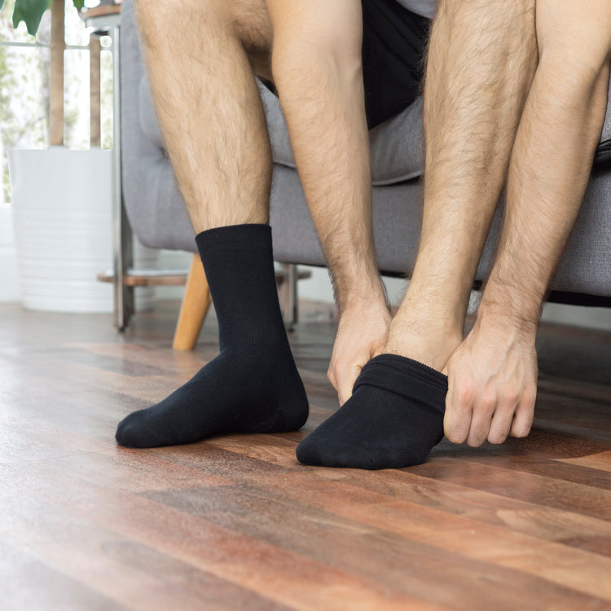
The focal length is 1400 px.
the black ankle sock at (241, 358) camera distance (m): 1.61
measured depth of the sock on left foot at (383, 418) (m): 1.48
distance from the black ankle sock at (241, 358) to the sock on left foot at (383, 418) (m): 0.21
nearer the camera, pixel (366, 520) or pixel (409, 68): pixel (366, 520)
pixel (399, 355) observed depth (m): 1.51
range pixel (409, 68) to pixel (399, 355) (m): 0.48
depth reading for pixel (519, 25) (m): 1.50
